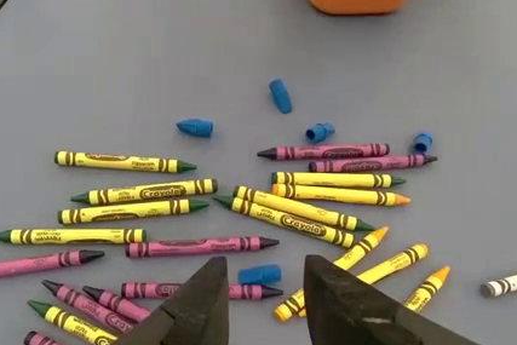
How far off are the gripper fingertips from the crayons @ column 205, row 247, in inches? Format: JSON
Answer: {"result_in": 5.0}
